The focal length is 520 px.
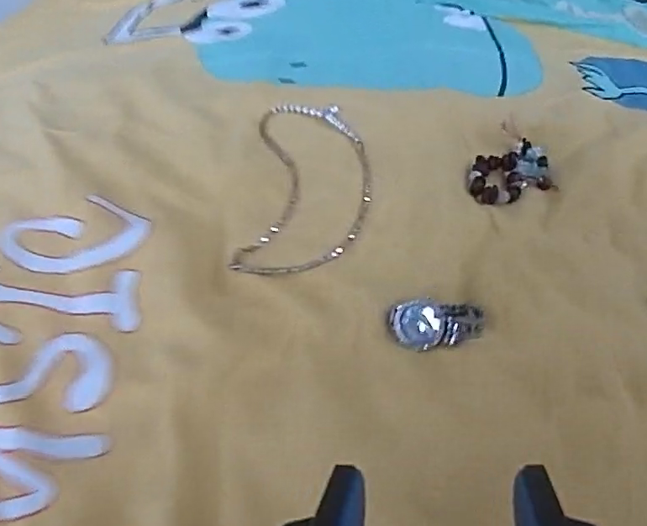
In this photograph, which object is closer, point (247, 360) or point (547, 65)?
point (247, 360)

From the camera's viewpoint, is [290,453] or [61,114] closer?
[290,453]

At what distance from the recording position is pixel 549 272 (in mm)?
253

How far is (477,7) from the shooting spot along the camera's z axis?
532 millimetres

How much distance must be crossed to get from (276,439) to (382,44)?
378 mm

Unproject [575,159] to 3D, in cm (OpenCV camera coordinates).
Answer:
(16.7, -7.6, 31.9)

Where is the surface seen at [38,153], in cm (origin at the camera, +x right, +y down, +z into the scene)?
(-22.6, -9.1, 35.3)

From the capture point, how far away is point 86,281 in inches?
10.34

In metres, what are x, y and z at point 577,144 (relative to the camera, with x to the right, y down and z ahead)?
(0.176, -0.090, 0.331)

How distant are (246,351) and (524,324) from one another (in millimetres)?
132

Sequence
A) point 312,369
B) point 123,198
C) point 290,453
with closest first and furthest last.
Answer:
point 290,453 → point 312,369 → point 123,198

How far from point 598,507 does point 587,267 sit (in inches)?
5.39

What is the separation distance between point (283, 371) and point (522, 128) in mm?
245

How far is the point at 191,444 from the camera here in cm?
19.7

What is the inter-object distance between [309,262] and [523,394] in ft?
0.408

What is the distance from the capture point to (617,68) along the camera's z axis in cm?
42.7

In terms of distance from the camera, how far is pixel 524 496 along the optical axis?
9.4 centimetres

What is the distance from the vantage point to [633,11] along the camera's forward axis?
1.899 ft

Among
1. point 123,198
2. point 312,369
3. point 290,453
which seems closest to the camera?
point 290,453

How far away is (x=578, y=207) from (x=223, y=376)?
0.226 m

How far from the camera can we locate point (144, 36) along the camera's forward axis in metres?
0.514

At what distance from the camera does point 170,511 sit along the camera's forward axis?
17.7 centimetres
